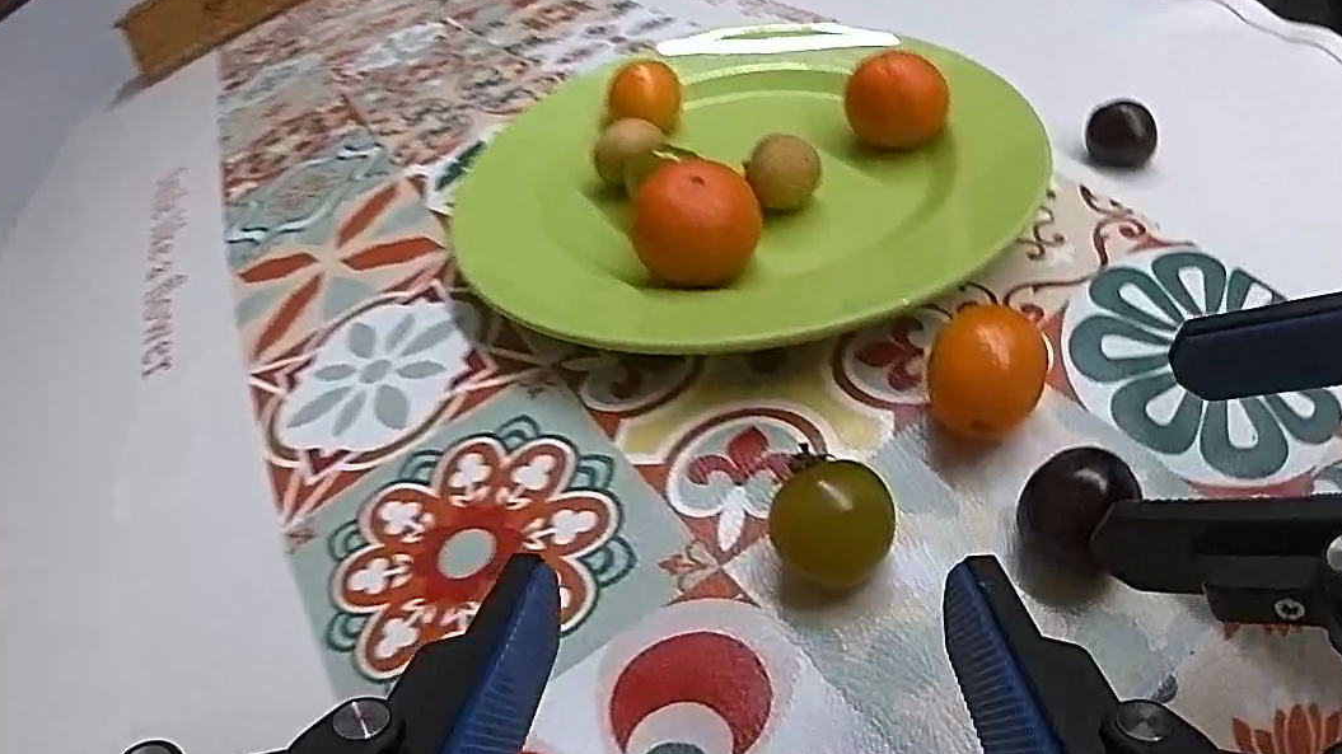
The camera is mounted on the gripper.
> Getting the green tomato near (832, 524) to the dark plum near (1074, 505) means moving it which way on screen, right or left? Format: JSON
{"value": "right"}
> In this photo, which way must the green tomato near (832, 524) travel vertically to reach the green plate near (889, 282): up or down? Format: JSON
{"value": "up"}
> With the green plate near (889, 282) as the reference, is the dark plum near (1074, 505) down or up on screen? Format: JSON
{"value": "down"}
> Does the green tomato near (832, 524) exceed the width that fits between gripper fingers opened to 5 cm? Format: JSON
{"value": false}
